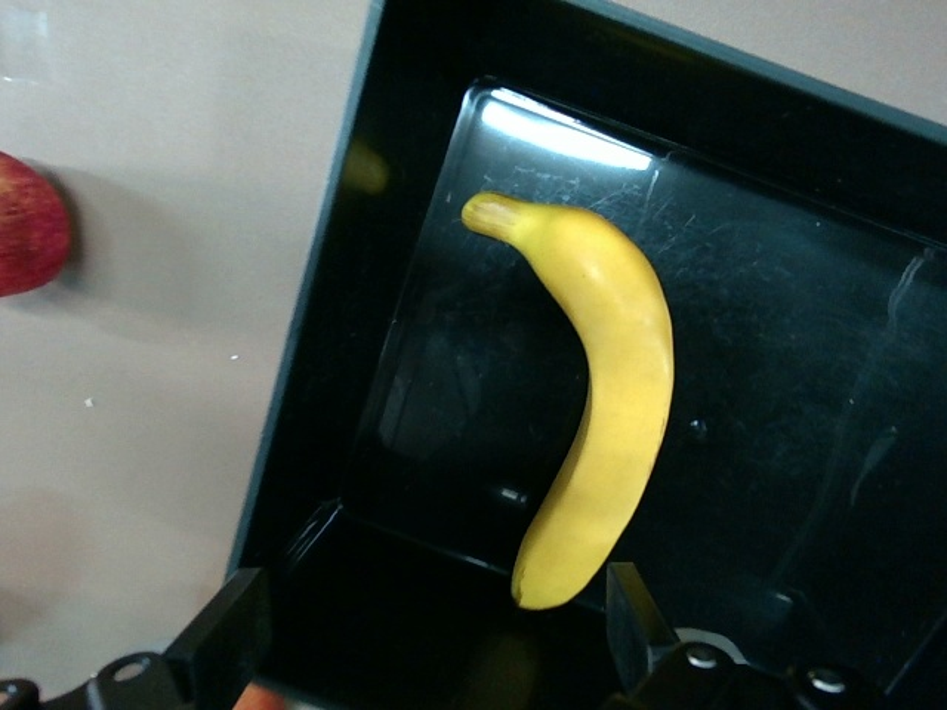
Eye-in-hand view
How much further along its pointing direction must the tool tip go to reach the level of the box at pixel (830, 369) in metres? No need to be exact. Just the number. -> 0.09
in gripper frame, up/down to the box at pixel (830, 369) in metres? No need to be exact. Just the number. Positive means up. -> +0.05
The gripper needs to line up with the box at pixel (830, 369); what side-to-side move does that take in metres? No need to be exact. Just the number. Use signs: + is right. -> +0.17
